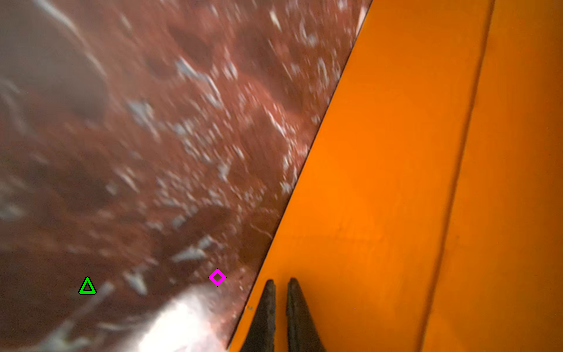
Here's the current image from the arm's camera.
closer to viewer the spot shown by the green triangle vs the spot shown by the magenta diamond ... the spot shown by the green triangle
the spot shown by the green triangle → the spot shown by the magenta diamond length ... 4.8 centimetres
